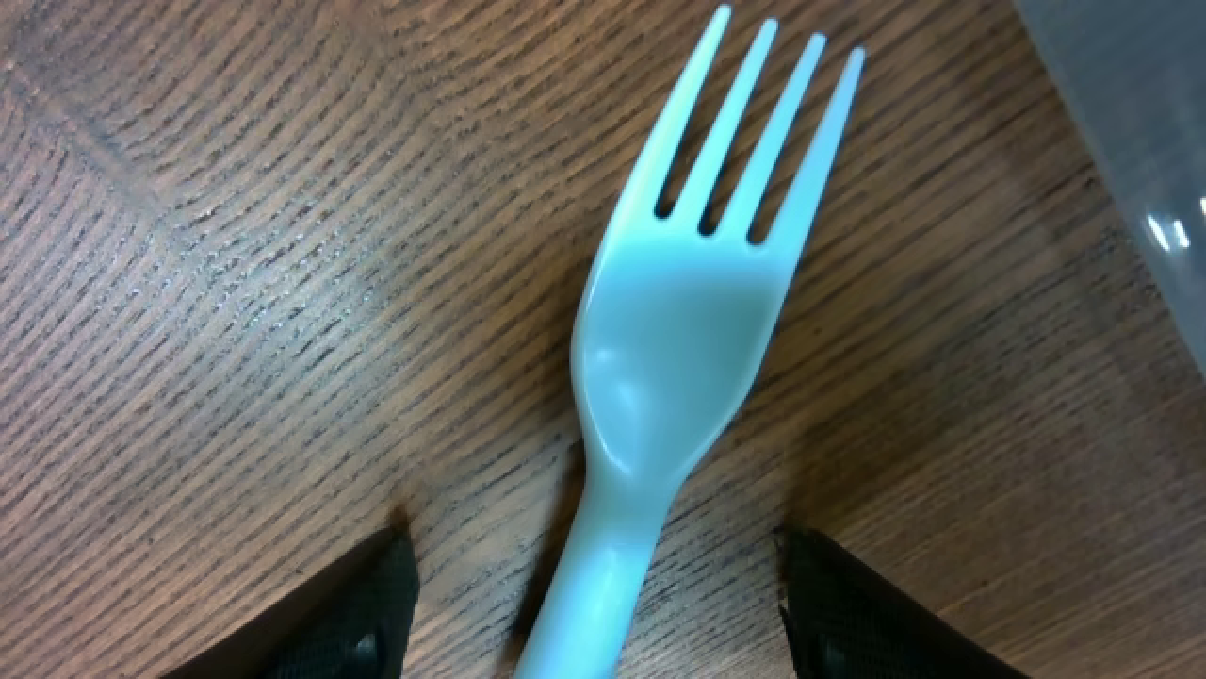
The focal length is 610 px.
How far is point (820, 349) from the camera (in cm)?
8.7
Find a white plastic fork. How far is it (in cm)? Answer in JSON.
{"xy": [684, 295], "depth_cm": 8.1}
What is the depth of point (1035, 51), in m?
0.07
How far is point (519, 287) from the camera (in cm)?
8.4
